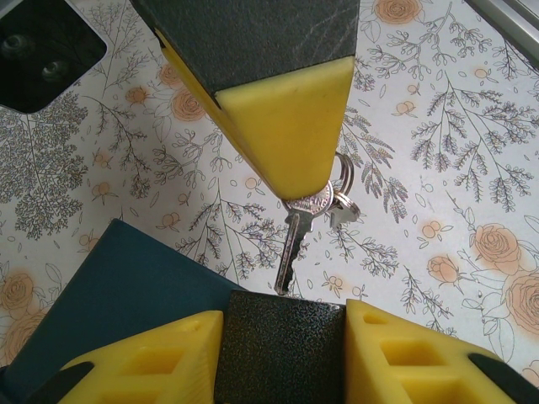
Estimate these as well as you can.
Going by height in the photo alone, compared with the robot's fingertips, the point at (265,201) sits higher.
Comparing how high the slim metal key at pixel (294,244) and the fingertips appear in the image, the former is higher.
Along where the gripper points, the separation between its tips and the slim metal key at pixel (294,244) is 0.9 inches.
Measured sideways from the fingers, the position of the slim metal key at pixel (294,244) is 0.2 inches to the right.
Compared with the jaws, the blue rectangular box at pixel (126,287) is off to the left.
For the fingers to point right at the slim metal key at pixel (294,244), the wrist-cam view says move up.
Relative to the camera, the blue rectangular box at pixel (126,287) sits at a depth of 4.1 inches.
